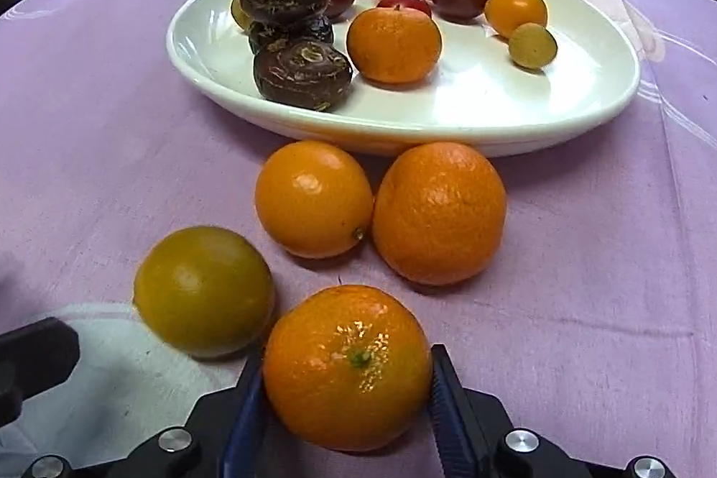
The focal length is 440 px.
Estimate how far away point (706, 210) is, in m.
0.155
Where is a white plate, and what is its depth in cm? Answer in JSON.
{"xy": [489, 104], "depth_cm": 19.2}
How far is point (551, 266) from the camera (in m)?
0.147
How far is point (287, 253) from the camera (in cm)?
15.2
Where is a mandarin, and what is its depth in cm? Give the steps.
Position in the image: (441, 198)
Endpoints: (427, 284), (452, 142)
Size in the image = sqrt((452 - 427)**2 + (284 - 142)**2) = 144 px
Real size ~ 4.3 cm
Depth = focal length * real size / size in the image = 440 * 4.3 / 144 = 13.1 cm
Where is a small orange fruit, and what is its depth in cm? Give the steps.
Position in the image: (345, 357)
Endpoints: (262, 368), (430, 368)
Size in the image = 430 - 262 = 168 px
Real size ~ 4.0 cm
Depth = focal length * real size / size in the image = 440 * 4.0 / 168 = 10.5 cm
